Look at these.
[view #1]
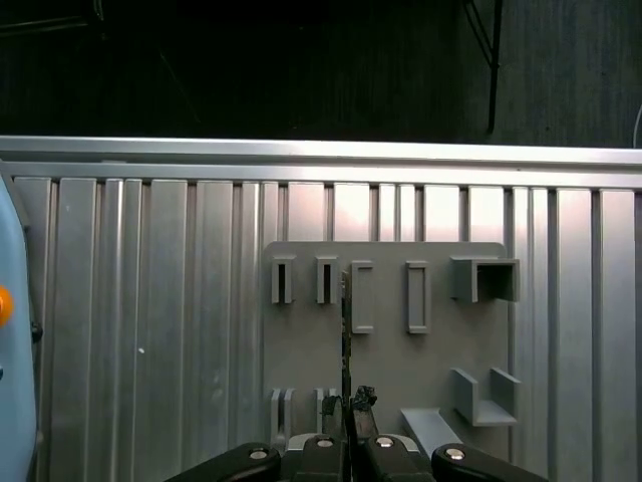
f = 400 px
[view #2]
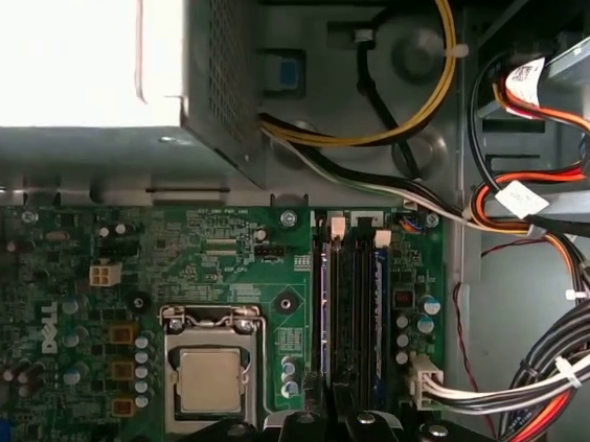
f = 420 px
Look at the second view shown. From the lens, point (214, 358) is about 0.205 m away.
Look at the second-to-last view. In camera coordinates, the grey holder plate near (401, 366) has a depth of 0.335 m.
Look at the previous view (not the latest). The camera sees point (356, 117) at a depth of 1.161 m.
